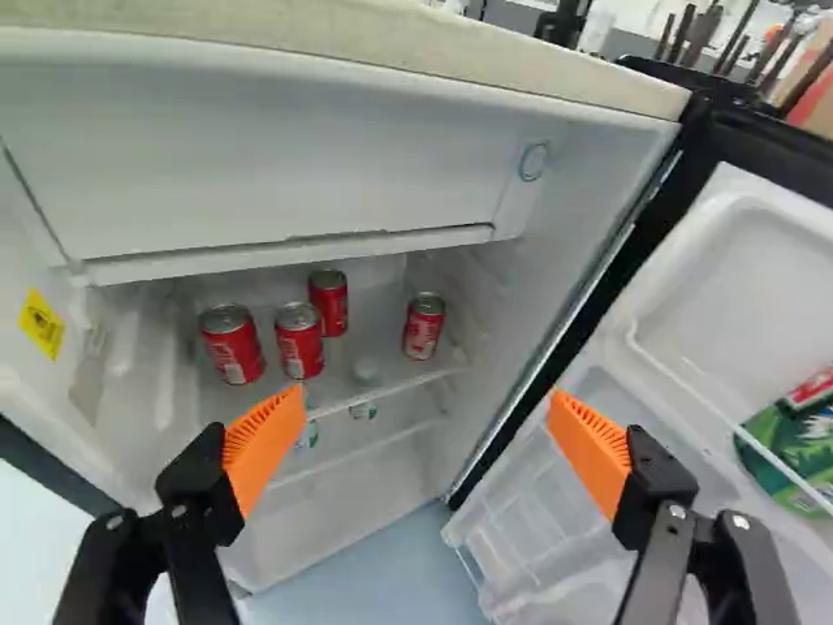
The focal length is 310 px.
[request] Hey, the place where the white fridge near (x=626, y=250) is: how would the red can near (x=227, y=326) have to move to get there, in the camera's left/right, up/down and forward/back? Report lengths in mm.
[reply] Right: 419 millimetres, up: 69 millimetres and back: 82 millimetres.
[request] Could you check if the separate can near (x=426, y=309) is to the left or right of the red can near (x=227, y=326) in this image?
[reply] Right.
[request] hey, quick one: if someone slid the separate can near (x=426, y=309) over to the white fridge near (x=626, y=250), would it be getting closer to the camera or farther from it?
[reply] Closer.
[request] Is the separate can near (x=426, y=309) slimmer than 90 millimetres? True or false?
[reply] True.
